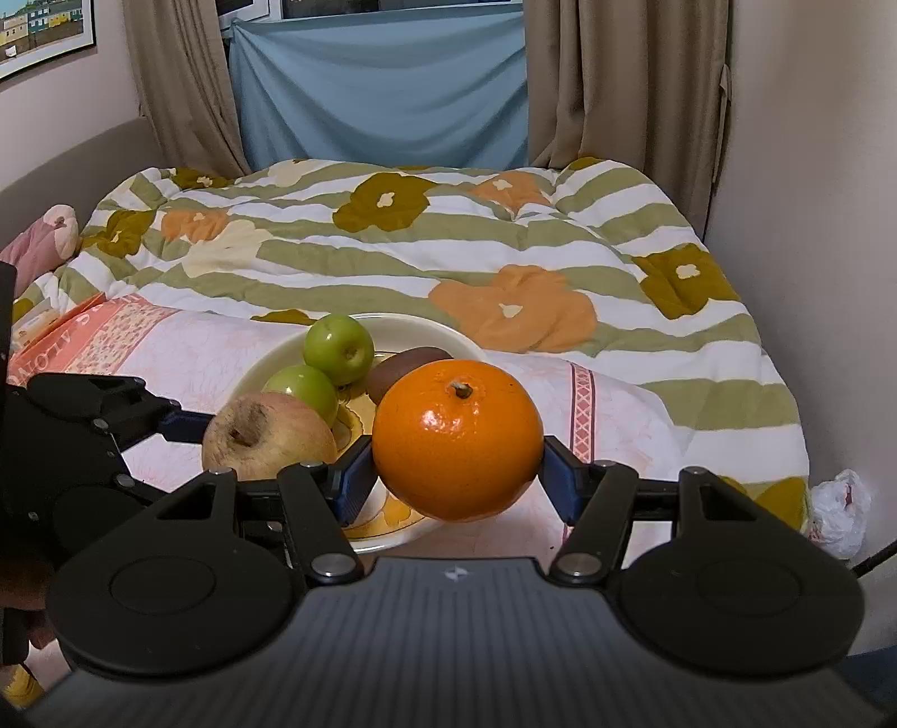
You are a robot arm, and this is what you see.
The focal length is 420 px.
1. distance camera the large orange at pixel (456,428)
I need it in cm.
11.5 cm
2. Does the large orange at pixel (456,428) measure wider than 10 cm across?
No
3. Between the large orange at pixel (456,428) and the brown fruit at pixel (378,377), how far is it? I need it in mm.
173 mm
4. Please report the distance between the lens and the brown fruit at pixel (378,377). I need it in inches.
11.0 in
